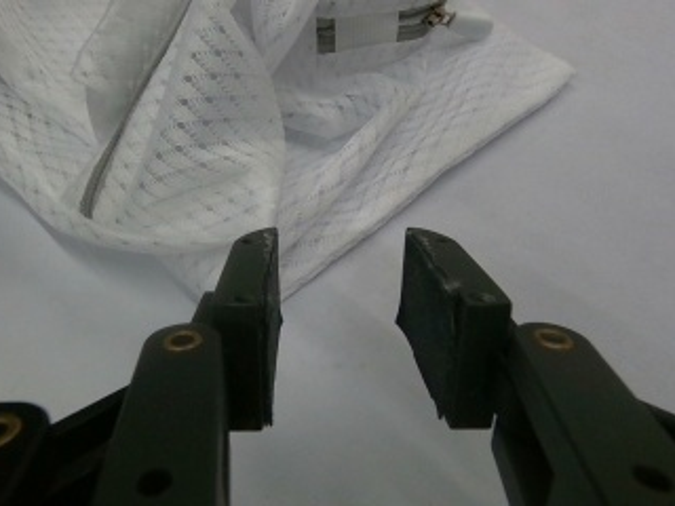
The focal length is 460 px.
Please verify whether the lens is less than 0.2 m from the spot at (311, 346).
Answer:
yes
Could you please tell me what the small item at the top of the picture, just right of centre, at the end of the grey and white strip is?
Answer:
It appears to be a zipper slider with a pale pull tab.
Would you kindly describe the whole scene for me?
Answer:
A white mesh fabric item with zippers lies loosely folded on a plain, pale surface. In the foreground, the two dark jaws of a gripper are held open, pointing towards the fabric.
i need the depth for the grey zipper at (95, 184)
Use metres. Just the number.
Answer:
0.161
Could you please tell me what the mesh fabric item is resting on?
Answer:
It is resting on a plain, pale surface.
